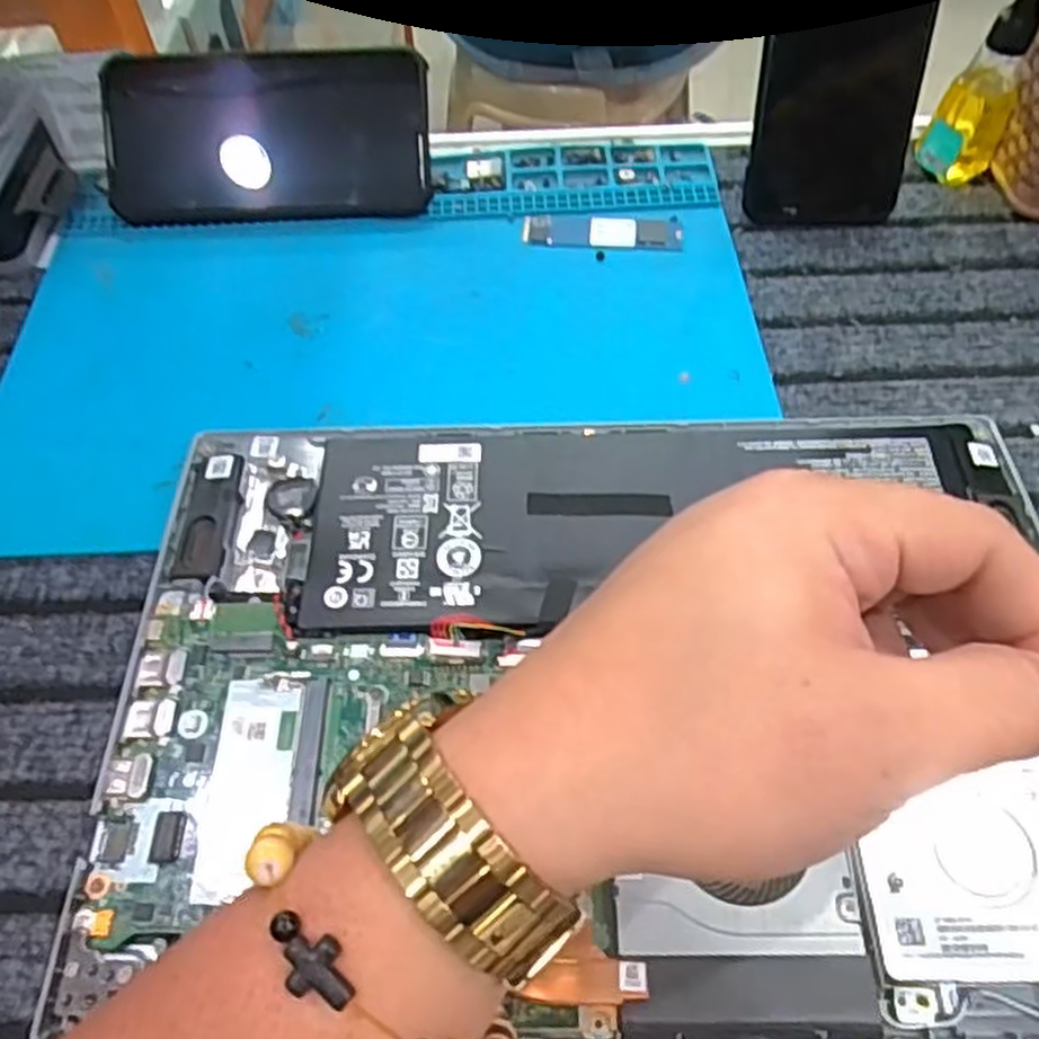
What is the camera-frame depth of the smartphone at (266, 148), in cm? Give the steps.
Edges: (104, 142), (430, 131)
Actual span parallel to the image plane: about 16.6 cm
Apparent span = sqrt((430 - 104)^2 + (142 - 131)^2) = 326 px
Focal length: about 860 px
Depth = focal length * actual span / apparent span = 860 * 16.6 / 326 = 43.8 cm
